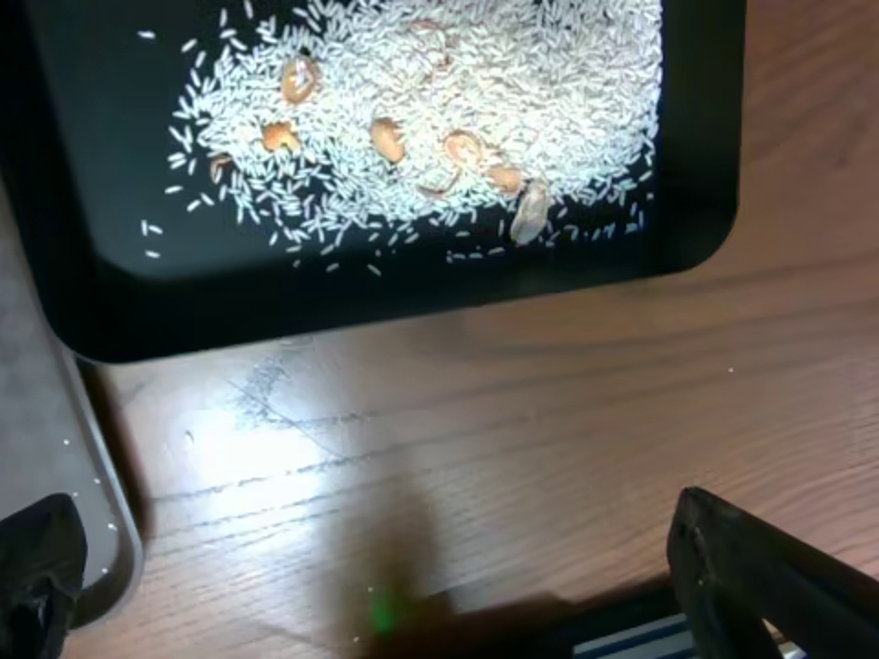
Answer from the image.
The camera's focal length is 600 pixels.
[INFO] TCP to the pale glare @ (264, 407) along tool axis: 17.1 centimetres
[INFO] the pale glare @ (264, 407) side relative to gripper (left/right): left
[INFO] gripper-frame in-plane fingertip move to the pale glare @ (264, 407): 4.9 centimetres left, 8.2 centimetres down
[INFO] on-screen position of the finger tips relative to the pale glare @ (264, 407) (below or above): below
